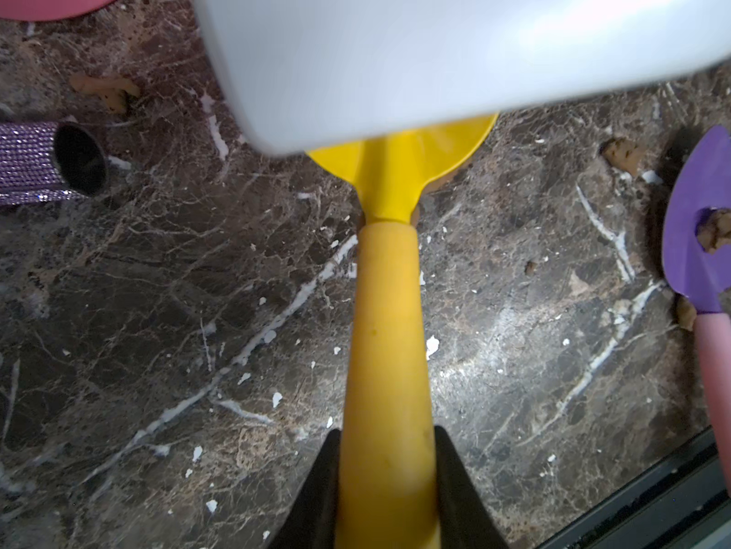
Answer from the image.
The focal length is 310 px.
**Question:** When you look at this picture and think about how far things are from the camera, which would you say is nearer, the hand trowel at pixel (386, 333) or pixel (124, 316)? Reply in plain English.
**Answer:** In this photo, of the hand trowel at pixel (386, 333) and pixel (124, 316), the one closer to the camera is the hand trowel at pixel (386, 333).

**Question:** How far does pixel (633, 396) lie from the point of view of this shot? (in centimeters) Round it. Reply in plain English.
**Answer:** Along the camera's viewing axis, pixel (633, 396) is 20 centimeters out.

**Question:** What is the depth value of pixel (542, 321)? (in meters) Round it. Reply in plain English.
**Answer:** In this image, the depth of pixel (542, 321) is roughly 0.20 meters.

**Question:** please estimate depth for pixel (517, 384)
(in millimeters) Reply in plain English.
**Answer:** Relative to the camera, pixel (517, 384) sits at a depth of 198 millimeters.

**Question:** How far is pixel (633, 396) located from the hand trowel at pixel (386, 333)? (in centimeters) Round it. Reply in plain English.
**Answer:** The distance of pixel (633, 396) from the hand trowel at pixel (386, 333) is about 23 centimeters.

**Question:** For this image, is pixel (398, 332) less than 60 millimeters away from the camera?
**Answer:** No

